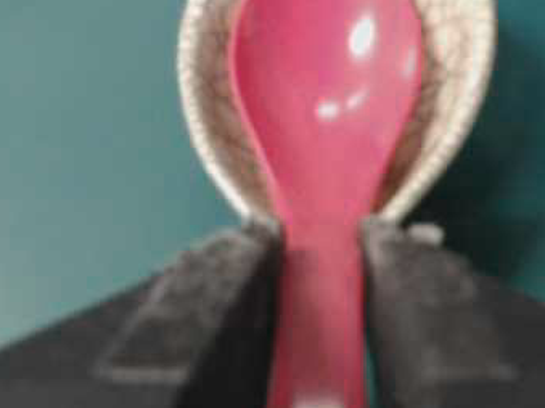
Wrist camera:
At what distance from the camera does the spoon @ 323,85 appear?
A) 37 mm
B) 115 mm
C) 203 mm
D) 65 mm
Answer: C
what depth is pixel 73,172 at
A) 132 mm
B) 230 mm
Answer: B
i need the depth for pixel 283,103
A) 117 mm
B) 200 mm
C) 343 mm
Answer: B
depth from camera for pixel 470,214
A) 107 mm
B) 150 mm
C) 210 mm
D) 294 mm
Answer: C
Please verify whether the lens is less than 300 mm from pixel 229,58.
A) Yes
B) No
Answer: A
